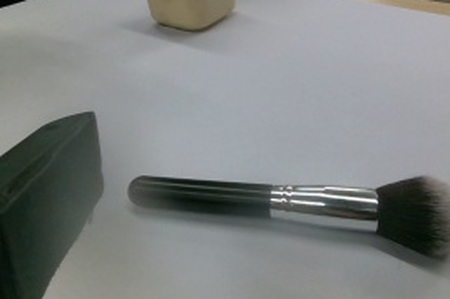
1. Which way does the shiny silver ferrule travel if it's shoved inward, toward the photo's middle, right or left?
left
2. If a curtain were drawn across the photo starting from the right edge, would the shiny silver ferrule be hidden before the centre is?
yes
